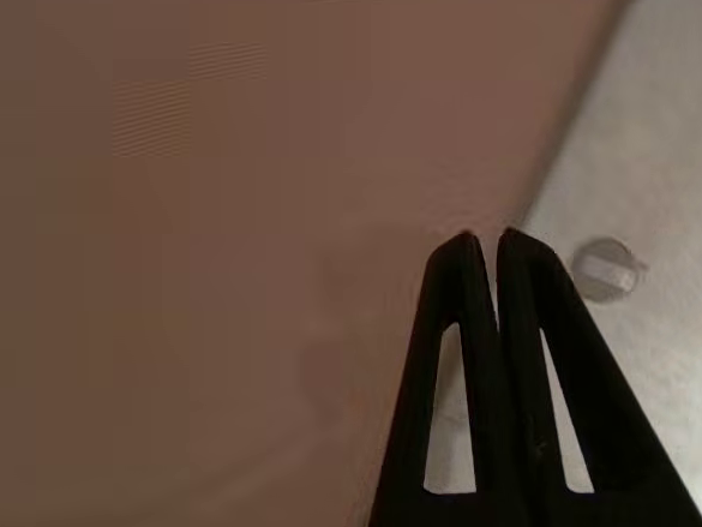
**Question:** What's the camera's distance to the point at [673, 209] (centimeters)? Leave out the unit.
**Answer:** 68.4

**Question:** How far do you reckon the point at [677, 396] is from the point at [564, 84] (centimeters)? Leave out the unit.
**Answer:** 28.5

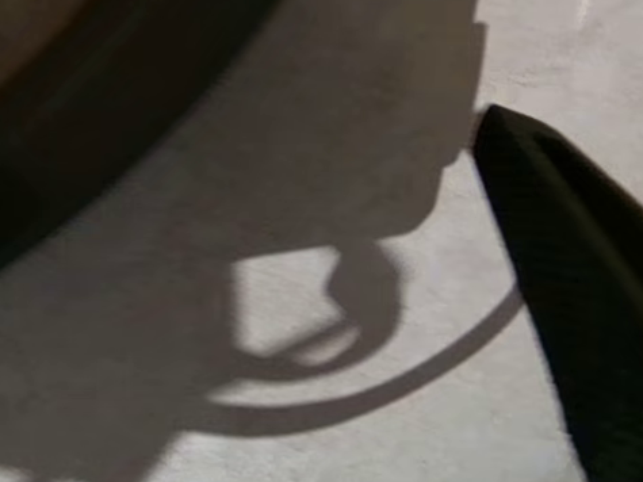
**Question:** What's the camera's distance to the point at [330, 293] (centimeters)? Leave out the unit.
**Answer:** 16.6

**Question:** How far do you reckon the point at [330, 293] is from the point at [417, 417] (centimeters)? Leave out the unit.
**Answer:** 4.6

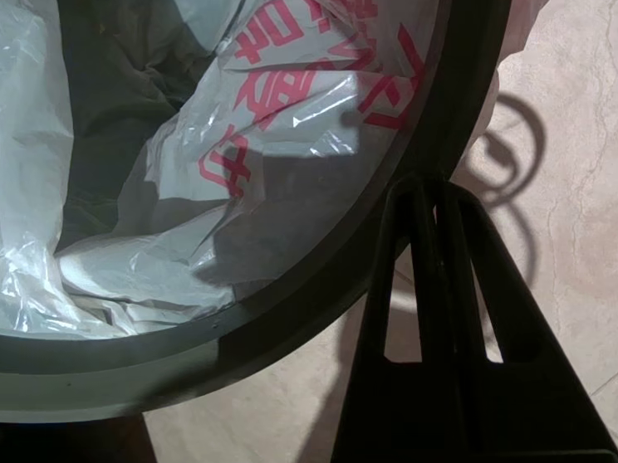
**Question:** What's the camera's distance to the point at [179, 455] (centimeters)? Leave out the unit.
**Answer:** 55.7

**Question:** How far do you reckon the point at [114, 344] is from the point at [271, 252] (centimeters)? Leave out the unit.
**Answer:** 6.3

